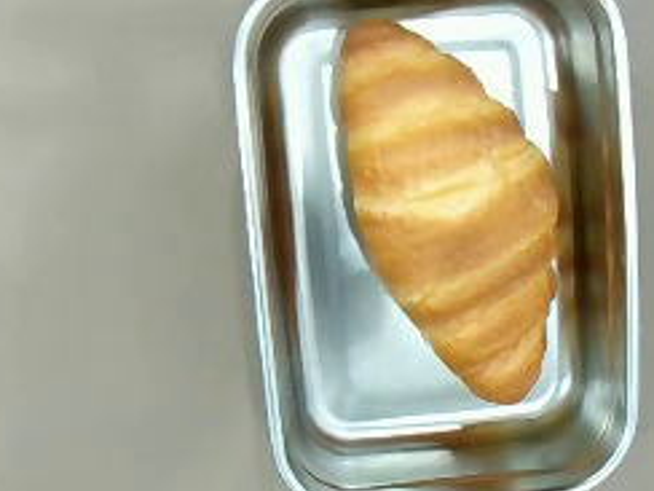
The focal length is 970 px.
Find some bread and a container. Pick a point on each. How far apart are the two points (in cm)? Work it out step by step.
Bread: at (456, 205), depth: about 31.4 cm
Container: at (379, 433), depth: about 38.5 cm
Offset across the image: about 8.5 cm
Depth offset = 38.5 - 31.4 = 7.1 cm
Straight-line distance = sqrt(offset across the image^2 + depth offset^2) = sqrt(8.5^2 + 7.1^2) = 11.1 cm
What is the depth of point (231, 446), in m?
0.389
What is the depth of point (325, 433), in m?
0.383
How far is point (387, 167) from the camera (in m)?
0.320
